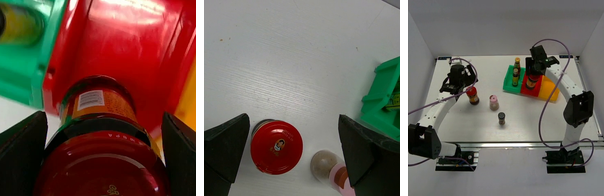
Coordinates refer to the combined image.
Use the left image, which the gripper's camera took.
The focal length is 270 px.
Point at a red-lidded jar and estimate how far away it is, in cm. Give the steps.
Position in the image: (101, 193)
Edge pixels: (42, 164), (163, 164)
Size in the image = 163 - 42 = 121 px
Actual size ≈ 5.3 cm
Distance from the camera = focal length × actual size / size in the image = 270 × 5.3 / 121 = 11.8 cm
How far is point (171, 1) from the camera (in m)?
0.297
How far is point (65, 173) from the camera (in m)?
0.111
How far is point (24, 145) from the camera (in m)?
0.110
